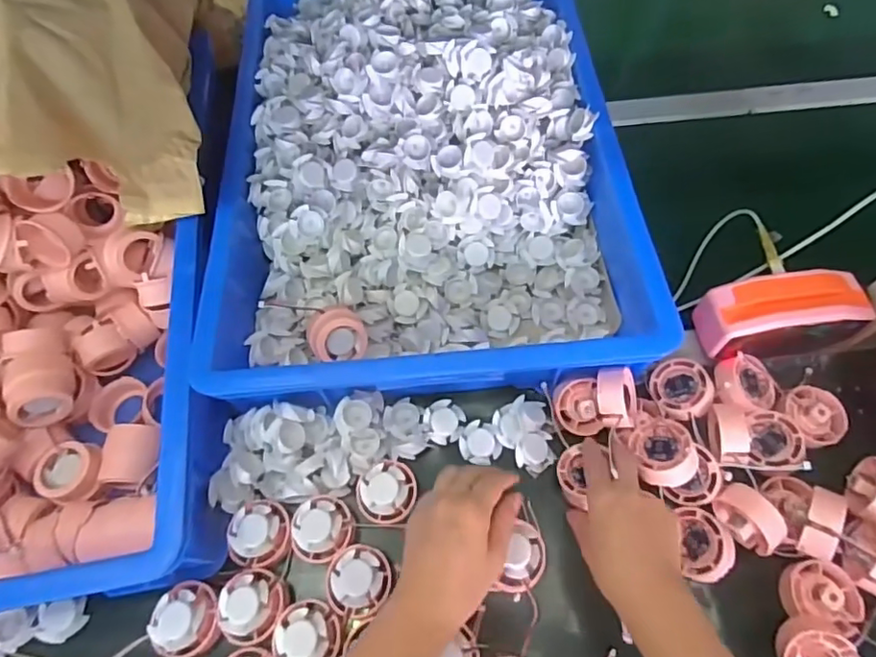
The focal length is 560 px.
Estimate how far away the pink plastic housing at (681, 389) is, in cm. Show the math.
Endpoints: (647, 389), (714, 389)
Physical size ≈ 6.5 cm
Size in the image = 714 - 647 = 67 px
Distance from the camera = focal length × physical size / size in the image = 560 × 6.5 / 67 = 54.3 cm
